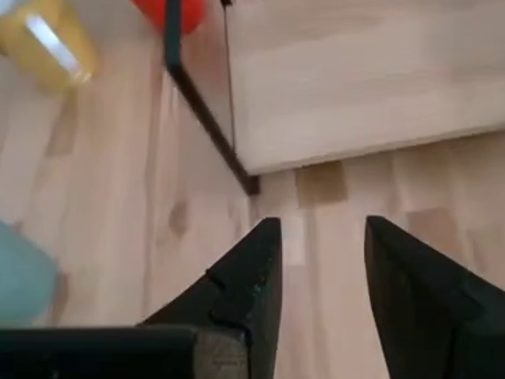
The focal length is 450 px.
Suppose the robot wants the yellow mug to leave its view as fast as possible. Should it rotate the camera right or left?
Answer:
right
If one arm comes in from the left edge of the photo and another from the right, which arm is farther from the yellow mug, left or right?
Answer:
right
